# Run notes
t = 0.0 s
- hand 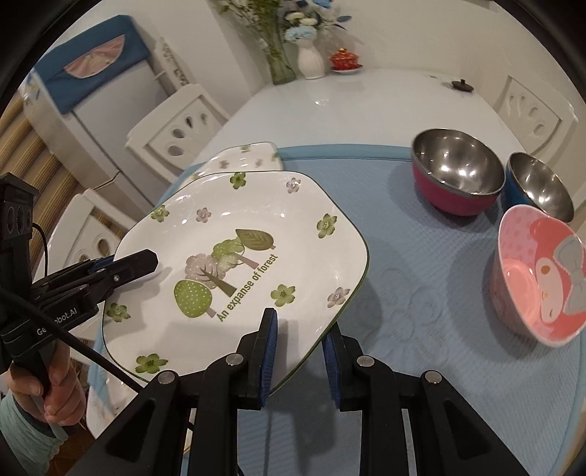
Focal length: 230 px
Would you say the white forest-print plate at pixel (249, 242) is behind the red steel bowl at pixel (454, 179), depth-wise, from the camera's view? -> no
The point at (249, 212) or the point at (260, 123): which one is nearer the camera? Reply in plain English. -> I'd say the point at (249, 212).
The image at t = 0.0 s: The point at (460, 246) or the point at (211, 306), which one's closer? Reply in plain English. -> the point at (211, 306)
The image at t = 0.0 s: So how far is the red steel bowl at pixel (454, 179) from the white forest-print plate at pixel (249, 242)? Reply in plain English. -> My estimate is 10.0 inches.
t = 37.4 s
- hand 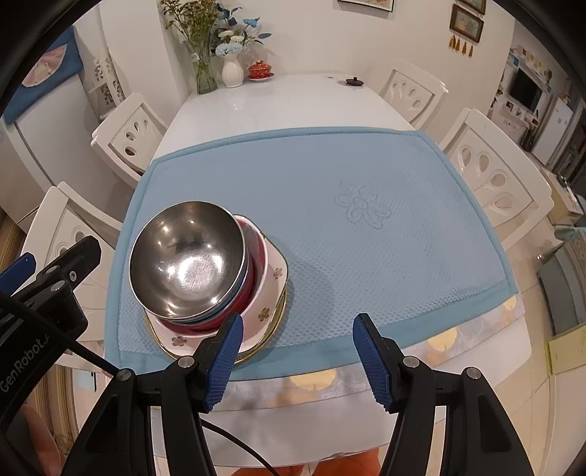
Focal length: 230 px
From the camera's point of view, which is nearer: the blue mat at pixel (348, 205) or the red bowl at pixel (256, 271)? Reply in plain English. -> The red bowl, it seems.
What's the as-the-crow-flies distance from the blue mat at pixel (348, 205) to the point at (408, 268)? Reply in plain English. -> I'd say 5.7 inches.
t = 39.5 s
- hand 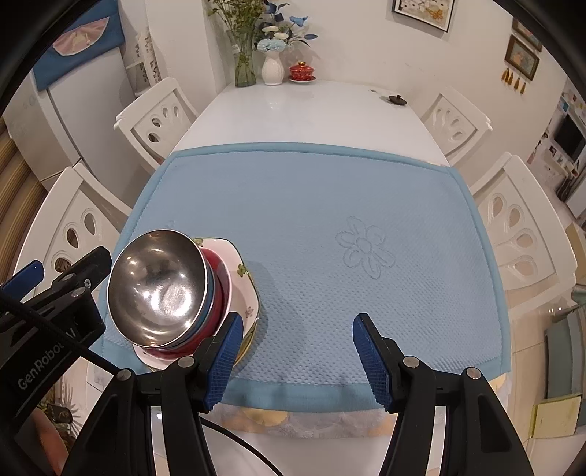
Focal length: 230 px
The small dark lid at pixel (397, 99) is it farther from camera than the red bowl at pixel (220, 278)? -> yes
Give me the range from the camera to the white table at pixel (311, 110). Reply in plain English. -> 23.0 inches from the camera.
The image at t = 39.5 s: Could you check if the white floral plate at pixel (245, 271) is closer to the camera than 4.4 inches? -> no
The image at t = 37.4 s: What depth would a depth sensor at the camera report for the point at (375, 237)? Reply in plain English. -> Roughly 13.1 inches from the viewpoint.
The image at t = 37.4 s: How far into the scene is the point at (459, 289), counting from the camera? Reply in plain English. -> Roughly 11.2 inches from the viewpoint.
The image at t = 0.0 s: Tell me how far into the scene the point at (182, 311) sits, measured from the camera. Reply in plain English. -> Close to 5.9 inches.
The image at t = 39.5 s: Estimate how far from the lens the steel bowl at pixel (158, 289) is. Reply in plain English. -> The depth is 7.9 inches.
